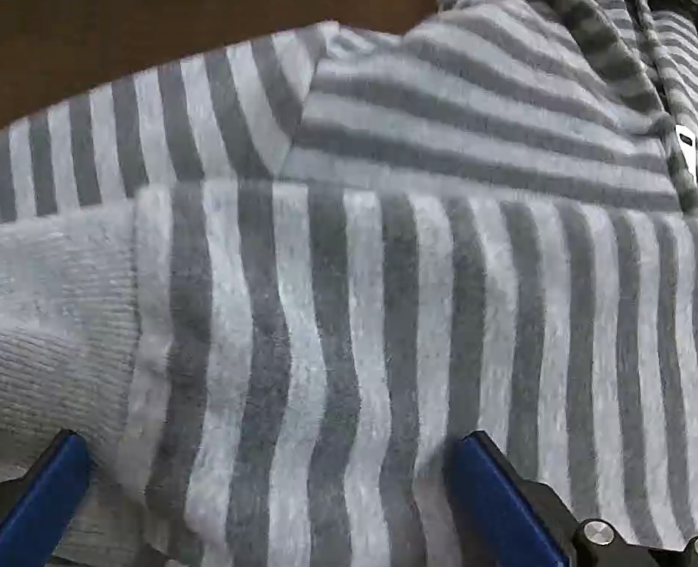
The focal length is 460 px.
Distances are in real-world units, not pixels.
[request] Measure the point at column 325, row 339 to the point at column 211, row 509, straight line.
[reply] Around 1.9 inches
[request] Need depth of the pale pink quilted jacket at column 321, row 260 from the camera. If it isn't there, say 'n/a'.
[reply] n/a
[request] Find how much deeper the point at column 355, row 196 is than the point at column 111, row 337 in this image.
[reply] Around 1.0 inches
